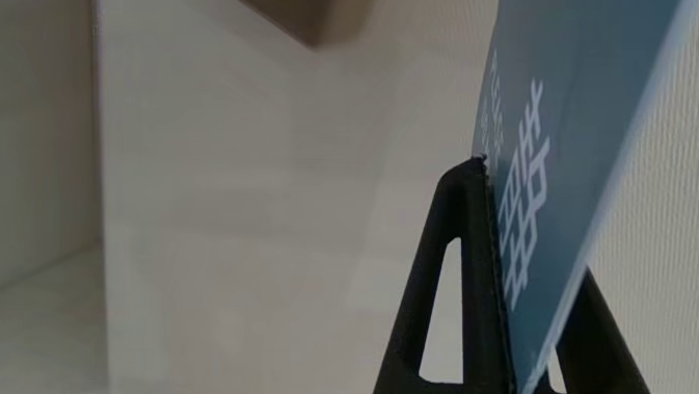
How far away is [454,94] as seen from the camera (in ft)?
0.654

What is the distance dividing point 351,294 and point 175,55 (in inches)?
4.71

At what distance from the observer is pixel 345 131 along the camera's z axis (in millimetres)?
231

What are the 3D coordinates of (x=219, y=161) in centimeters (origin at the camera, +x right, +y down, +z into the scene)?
(-5.4, -1.5, 28.9)

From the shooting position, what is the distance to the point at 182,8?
0.242m

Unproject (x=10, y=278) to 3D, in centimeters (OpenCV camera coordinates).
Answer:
(-47.5, 11.5, 99.2)

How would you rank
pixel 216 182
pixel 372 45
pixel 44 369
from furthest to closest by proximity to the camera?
pixel 44 369, pixel 216 182, pixel 372 45

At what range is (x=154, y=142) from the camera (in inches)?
12.67

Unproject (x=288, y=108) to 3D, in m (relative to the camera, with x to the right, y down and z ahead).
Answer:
(-0.021, -0.031, 0.242)

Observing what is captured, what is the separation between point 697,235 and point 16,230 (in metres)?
0.915

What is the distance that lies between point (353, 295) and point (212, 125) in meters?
0.092

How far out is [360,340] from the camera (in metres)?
0.309

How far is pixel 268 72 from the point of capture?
23.7cm

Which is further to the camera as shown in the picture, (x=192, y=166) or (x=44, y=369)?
(x=44, y=369)

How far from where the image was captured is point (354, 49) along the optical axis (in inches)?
8.26

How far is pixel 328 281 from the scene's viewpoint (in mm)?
291

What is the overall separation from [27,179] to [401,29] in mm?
775

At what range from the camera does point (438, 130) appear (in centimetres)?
21.1

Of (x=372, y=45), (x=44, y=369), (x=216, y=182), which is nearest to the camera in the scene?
(x=372, y=45)

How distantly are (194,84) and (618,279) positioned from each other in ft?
0.568

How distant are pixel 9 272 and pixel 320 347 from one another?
31.27 inches

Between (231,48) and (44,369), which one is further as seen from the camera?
(44,369)

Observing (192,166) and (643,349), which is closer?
(643,349)
